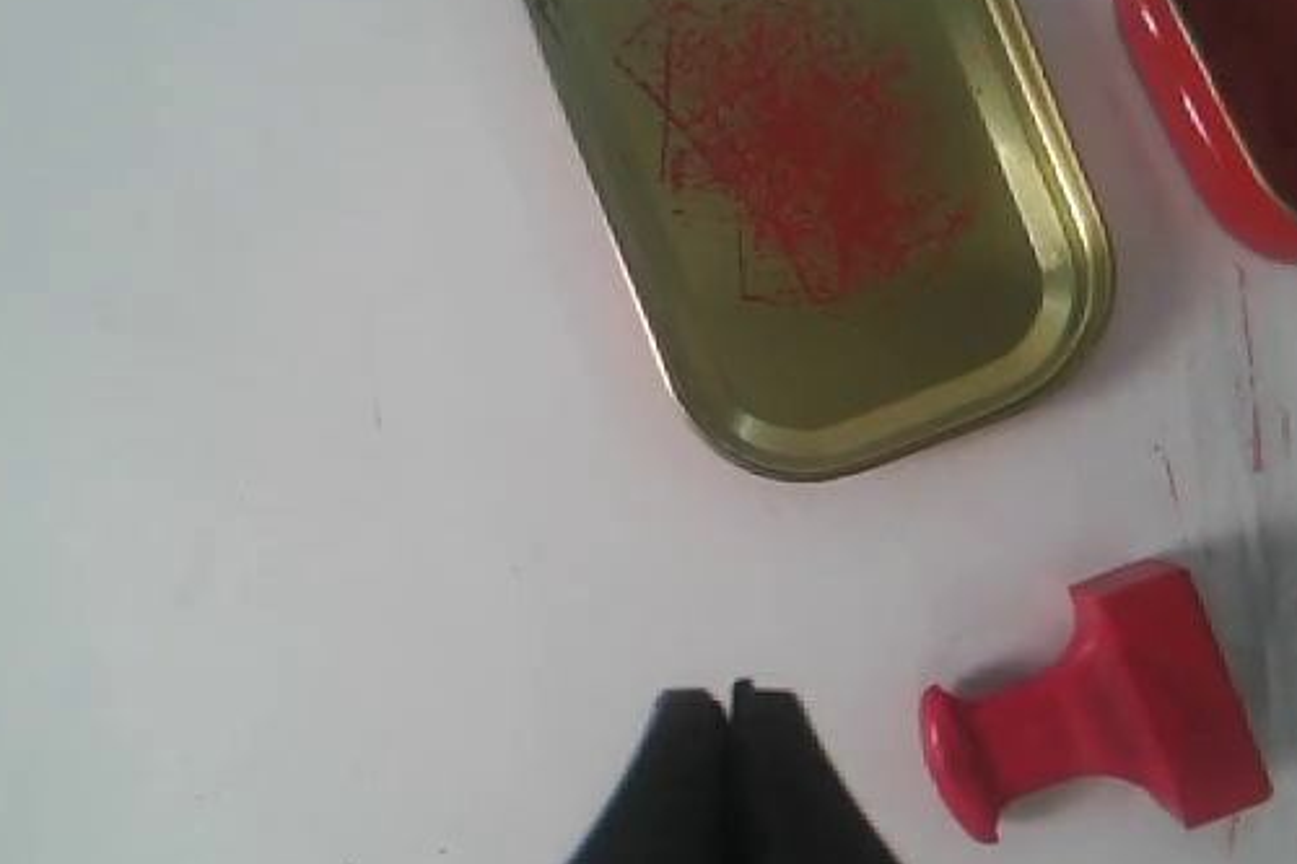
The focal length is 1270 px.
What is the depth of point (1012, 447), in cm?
24.0
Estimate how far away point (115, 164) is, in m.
0.232
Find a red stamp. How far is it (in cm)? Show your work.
Location: (1101, 730)
Opposite edges: (935, 782), (1229, 672)
Span in the image = sqrt((1229 - 935)^2 + (782 - 672)^2) = 314 px
True span: about 5.3 cm
Distance from the camera = focal length * true span / span in the image = 1270 * 5.3 / 314 = 21.4 cm
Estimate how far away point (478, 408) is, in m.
0.233
